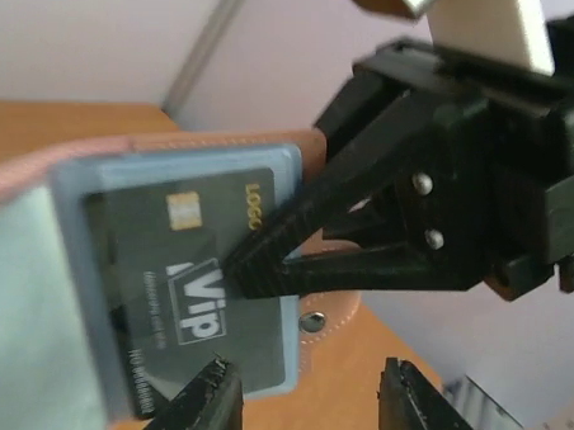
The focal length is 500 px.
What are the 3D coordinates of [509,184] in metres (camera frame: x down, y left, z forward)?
(-0.009, -0.063, 0.137)

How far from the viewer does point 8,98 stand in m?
0.688

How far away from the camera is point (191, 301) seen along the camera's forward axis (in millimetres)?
157

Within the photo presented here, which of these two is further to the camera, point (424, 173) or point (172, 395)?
point (172, 395)

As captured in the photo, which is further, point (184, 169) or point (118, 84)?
point (118, 84)

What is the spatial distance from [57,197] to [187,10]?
2.535ft

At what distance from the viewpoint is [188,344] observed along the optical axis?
0.164 meters

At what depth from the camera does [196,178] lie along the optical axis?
0.143m

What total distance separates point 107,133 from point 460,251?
0.708 metres

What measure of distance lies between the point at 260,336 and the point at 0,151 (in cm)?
55.6

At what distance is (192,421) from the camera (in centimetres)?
7.0

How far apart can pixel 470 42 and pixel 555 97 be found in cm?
4.0

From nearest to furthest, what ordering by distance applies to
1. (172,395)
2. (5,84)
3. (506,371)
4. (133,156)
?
(133,156) → (172,395) → (5,84) → (506,371)

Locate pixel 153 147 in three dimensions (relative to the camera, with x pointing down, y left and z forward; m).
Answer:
(-0.019, 0.038, 0.142)

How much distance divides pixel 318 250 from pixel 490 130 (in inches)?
2.70

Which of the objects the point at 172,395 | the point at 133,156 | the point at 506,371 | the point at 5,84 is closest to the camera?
the point at 133,156

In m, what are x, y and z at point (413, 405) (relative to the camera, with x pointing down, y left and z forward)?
(0.028, -0.019, 0.073)

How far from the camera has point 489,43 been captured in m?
0.145

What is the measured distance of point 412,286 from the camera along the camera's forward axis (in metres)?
0.161

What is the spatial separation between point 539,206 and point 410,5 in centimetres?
6.4

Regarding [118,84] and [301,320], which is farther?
[118,84]

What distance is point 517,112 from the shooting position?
12.7cm

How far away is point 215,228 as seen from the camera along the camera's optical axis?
150mm
